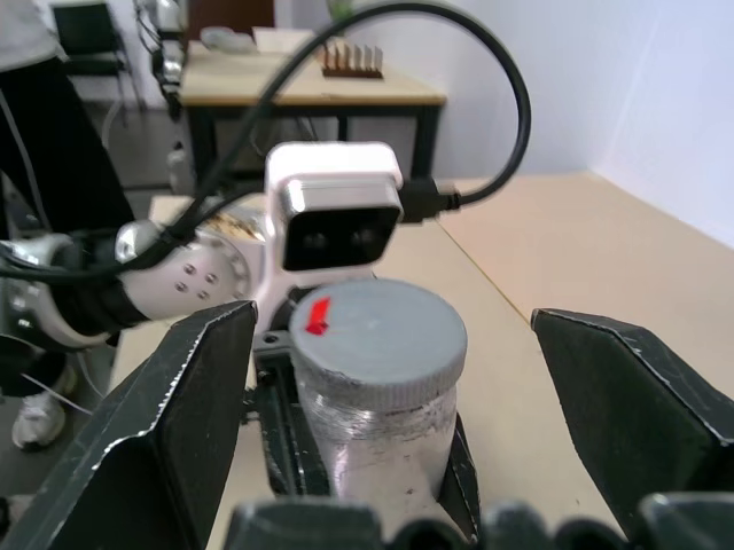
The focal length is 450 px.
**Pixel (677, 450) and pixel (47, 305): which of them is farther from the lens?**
pixel (47, 305)

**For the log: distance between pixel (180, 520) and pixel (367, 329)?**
~2.9 in

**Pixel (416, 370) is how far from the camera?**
~4.2 in

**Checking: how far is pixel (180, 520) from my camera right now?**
~2.5 in

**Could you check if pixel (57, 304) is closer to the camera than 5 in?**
no

